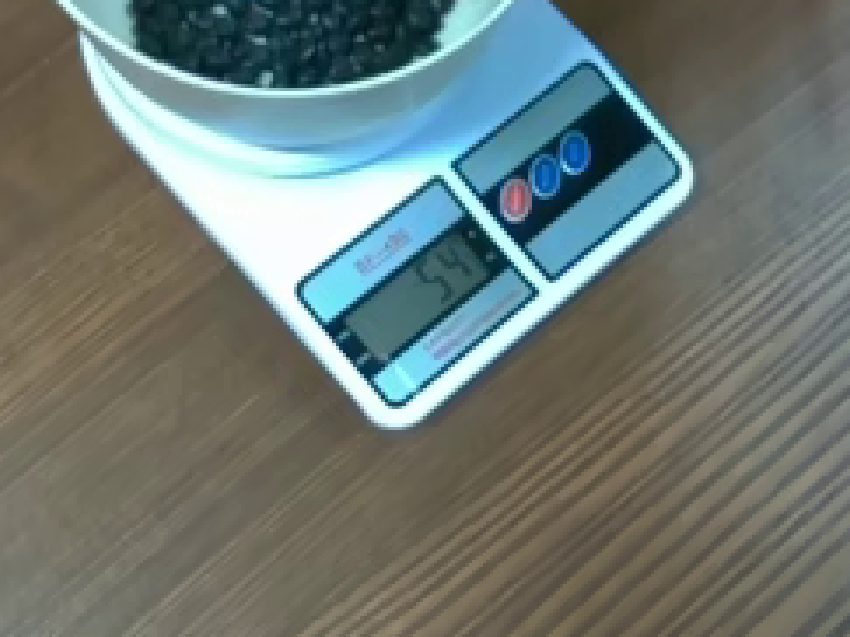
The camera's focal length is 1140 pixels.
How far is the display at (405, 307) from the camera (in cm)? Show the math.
Real span ≈ 5.3 cm
Edge pixels: (361, 343), (478, 249)
Span in pixels = √((478 − 361)² + (343 − 249)²) = 150 px
Distance = focal length × real span / span in pixels = 1140 × 5.3 / 150 = 40.3 cm
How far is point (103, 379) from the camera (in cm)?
40.2
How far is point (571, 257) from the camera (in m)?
0.402
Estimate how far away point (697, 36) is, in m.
0.441
